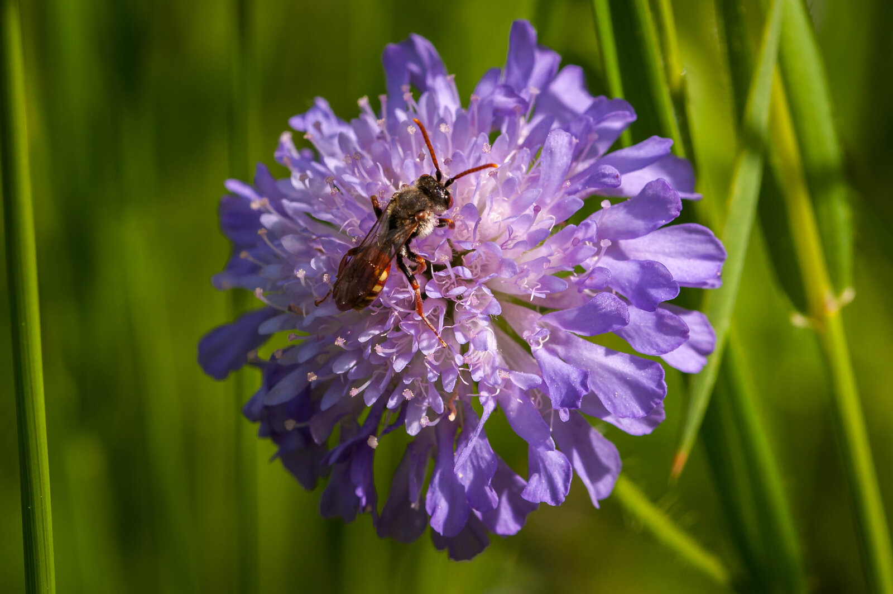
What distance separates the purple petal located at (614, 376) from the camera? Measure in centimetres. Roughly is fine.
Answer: 5 cm.
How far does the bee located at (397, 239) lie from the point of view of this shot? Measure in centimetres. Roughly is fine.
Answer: 6 cm.
